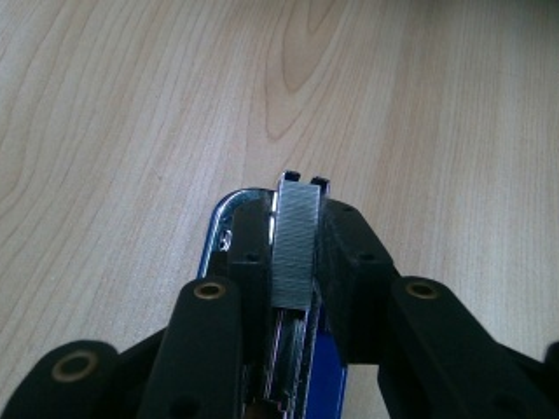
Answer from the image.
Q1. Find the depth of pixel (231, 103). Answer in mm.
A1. 171

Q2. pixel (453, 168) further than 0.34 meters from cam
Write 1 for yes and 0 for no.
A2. 0

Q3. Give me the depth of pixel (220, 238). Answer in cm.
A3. 11.8

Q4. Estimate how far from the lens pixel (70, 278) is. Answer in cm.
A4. 13.3

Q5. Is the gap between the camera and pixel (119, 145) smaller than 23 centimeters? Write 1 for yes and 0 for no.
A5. 1

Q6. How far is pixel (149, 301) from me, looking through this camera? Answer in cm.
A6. 13.5

